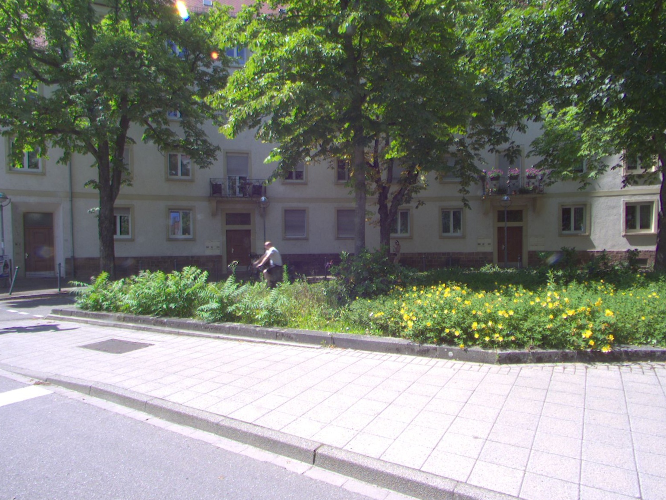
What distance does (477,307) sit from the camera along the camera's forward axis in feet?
18.1

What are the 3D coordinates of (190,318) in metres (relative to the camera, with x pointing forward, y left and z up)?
(8.13, 2.77, -1.28)

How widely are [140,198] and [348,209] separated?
11.1 meters

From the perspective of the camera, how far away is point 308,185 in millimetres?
24049

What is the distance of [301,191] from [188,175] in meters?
6.20

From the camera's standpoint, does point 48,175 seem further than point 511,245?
No

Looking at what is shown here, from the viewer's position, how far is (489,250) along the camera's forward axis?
79.2ft

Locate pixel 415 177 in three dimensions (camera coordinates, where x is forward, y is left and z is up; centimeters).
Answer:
(1992, -385, 327)

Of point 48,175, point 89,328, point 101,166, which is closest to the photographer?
point 89,328

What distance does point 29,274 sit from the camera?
20.0m

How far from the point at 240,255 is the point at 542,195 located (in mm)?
16566

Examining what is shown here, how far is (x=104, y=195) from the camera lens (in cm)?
1755

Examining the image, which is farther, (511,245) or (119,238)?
(511,245)

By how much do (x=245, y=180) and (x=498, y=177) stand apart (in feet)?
44.5

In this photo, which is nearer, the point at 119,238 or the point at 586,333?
the point at 586,333

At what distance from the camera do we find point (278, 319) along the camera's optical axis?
716cm

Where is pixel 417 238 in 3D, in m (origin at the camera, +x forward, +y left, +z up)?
(24.49, -4.83, 0.62)

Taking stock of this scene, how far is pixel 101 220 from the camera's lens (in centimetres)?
1763

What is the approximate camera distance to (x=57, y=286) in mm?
16750

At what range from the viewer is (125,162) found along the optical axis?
21.4 meters

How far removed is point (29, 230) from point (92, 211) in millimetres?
5334

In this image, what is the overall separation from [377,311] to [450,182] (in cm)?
1973

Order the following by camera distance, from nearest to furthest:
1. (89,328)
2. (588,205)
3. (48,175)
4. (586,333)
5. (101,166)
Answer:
(586,333)
(89,328)
(101,166)
(48,175)
(588,205)
